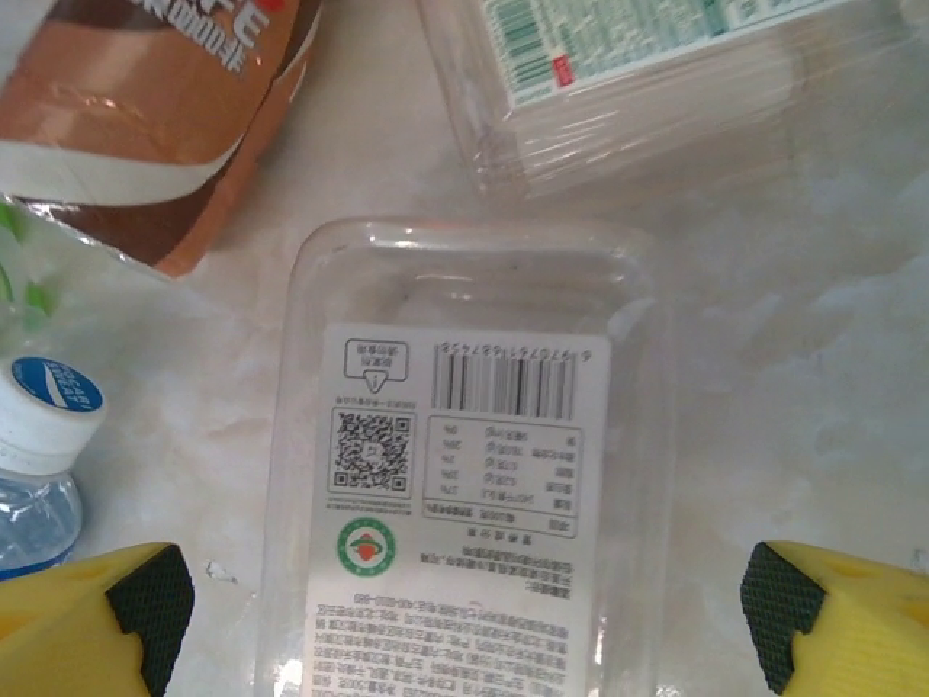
[INFO] the blue-and-white cap near 44,407 left-right offset from the fingertips: 4.5 inches left
[INFO] the brown-labelled bottle near 160,116 left-right offset from the fingertips: 2.9 inches left
[INFO] the brown-labelled bottle near 160,116 forward offset from the gripper tips along the gripper's axis: 3.2 inches
[INFO] estimated depth of the blue-and-white cap near 44,407: 6.1 inches
[INFO] Image-frame vertical shift to point the gripper at the brown-labelled bottle near 160,116: up
